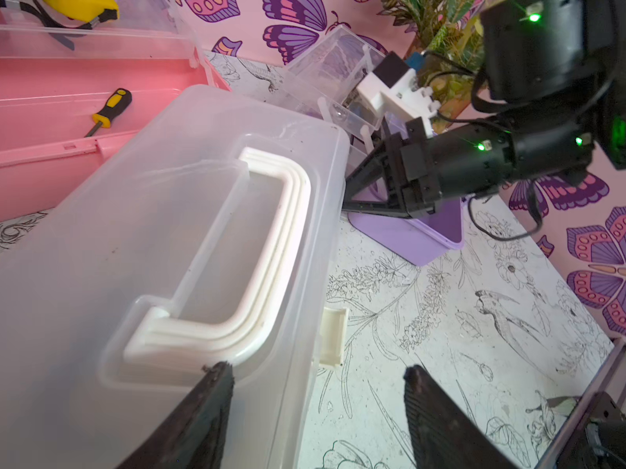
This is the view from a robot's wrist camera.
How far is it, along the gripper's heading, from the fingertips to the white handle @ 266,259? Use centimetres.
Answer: Approximately 4.0 cm.
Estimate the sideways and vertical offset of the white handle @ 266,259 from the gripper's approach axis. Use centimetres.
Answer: Shift 2.5 cm left and 2.2 cm up.
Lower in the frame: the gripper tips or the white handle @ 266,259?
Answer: In the frame, the gripper tips appear lower than the white handle @ 266,259.
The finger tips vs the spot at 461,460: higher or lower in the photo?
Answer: The finger tips are higher in the photo.
